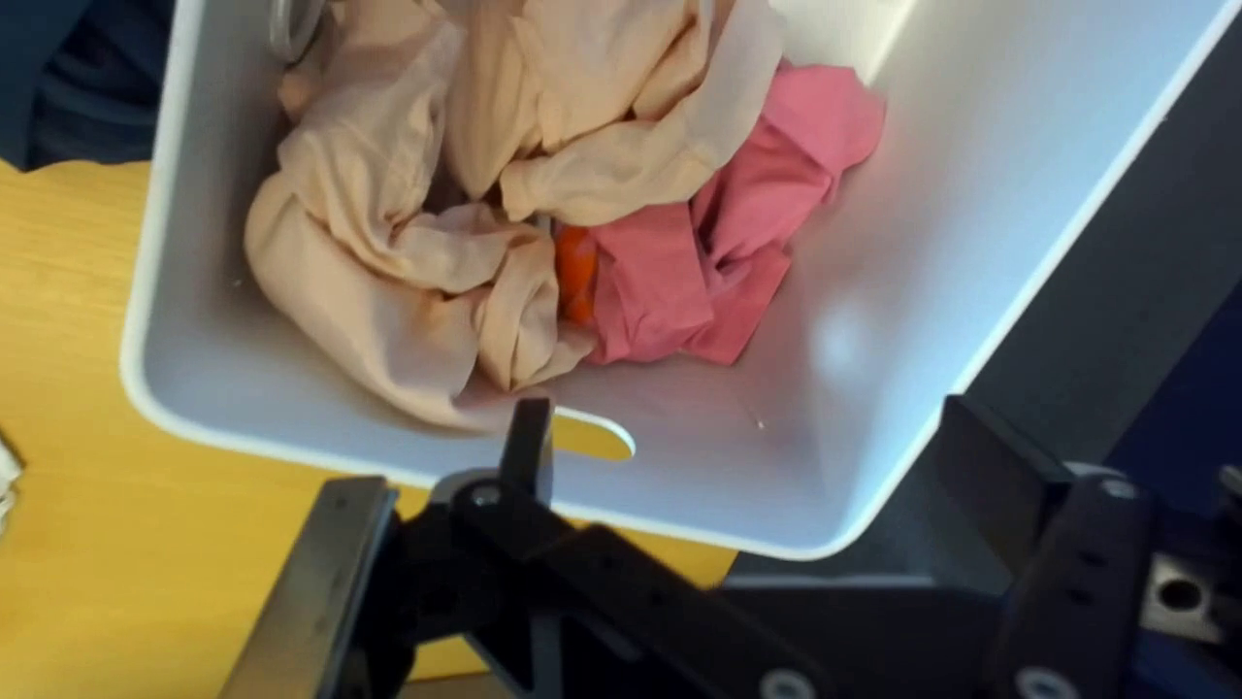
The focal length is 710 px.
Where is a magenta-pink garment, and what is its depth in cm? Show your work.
Pixel: (661, 281)
Edges: (597, 336), (884, 112)
Size in the image = sqrt((884 - 597)**2 + (336 - 112)**2) = 364 px
True size ~ 17.8 cm
Depth = focal length * true size / size in the image = 710 * 17.8 / 364 = 34.7 cm
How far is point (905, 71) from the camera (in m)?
0.352
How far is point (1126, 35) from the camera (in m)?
0.246
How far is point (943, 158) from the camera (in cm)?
31.1
